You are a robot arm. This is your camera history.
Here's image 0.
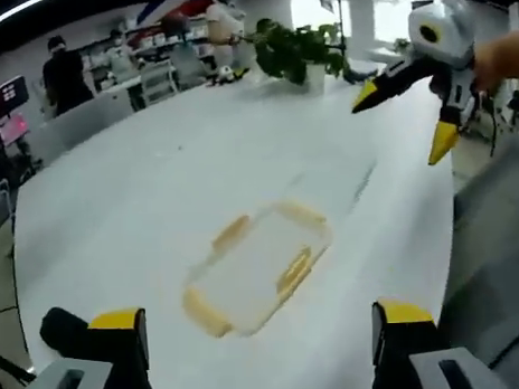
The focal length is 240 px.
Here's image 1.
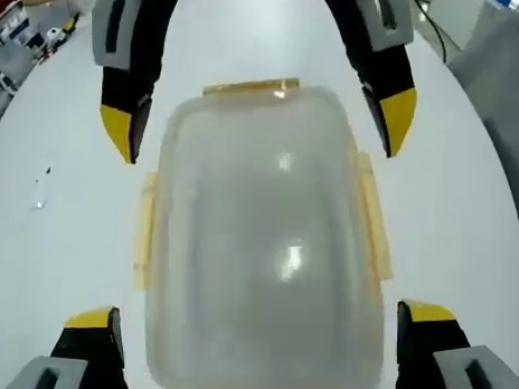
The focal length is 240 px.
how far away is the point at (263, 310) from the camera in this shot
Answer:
Roughly 149 millimetres.
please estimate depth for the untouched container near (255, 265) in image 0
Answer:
Somewhere near 283 millimetres.
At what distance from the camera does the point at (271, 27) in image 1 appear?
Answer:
Close to 293 millimetres.
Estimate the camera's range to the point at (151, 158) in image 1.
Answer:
The point at (151, 158) in image 1 sits about 217 millimetres away.
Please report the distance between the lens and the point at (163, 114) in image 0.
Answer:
About 861 millimetres from the camera.
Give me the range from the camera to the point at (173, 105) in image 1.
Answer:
About 243 millimetres.
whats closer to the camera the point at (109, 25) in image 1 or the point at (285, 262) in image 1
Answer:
The point at (109, 25) in image 1.
